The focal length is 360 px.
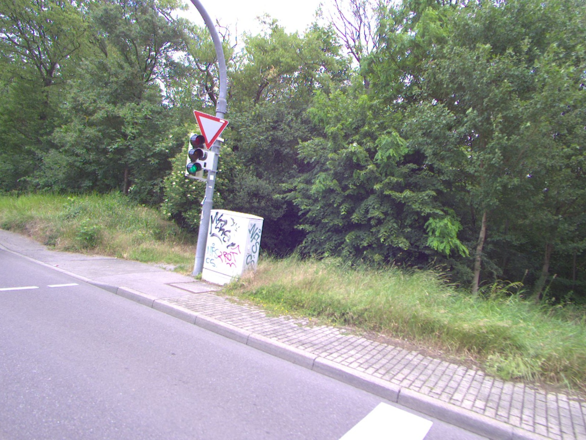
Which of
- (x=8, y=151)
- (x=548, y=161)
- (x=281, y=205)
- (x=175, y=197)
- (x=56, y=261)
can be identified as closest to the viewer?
(x=548, y=161)

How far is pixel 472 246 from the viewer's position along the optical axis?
8958mm

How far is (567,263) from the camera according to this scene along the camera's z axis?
41.5ft

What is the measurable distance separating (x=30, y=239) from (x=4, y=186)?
15.4m

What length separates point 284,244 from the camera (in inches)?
588

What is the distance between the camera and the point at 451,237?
27.6 ft

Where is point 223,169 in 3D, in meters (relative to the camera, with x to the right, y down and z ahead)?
(-2.34, -1.62, 12.41)

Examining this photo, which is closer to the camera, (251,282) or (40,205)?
(251,282)

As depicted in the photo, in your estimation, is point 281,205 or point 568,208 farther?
point 281,205

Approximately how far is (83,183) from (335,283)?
15.2 m

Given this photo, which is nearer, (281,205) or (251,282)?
(251,282)

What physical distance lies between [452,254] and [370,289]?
11.0ft

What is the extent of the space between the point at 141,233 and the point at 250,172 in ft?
12.7

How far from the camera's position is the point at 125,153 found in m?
15.8

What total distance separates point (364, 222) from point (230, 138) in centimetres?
585

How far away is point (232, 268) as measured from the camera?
291 inches

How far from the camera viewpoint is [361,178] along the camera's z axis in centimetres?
1009

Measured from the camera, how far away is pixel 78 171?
17829 millimetres

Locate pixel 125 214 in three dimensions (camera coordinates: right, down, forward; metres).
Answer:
(-5.67, -0.17, 12.62)

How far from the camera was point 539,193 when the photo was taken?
833 centimetres

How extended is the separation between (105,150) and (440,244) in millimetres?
13109

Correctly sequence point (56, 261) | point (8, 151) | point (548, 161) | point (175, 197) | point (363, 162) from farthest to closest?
point (8, 151), point (175, 197), point (363, 162), point (56, 261), point (548, 161)

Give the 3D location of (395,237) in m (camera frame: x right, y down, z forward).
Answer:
(2.62, 0.44, 9.12)
